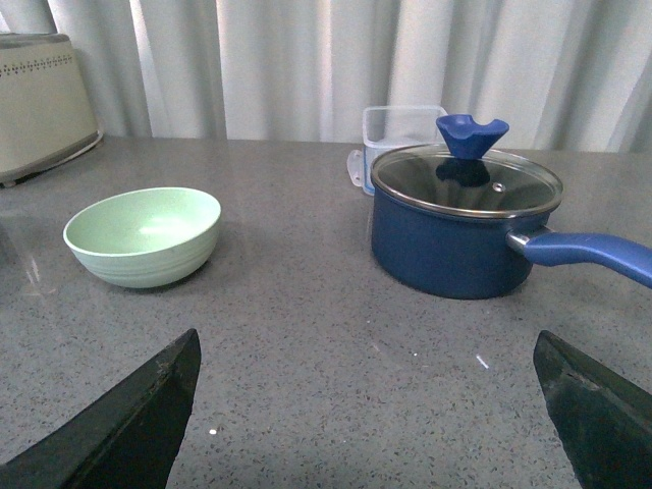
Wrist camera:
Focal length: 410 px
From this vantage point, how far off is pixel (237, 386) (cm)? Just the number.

28.0

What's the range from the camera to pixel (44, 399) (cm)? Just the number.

27.0

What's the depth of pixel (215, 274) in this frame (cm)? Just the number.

39.6

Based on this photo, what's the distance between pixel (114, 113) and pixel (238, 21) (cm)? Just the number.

31.6

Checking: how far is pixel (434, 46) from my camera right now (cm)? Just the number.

66.2

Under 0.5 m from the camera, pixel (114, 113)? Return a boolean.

False

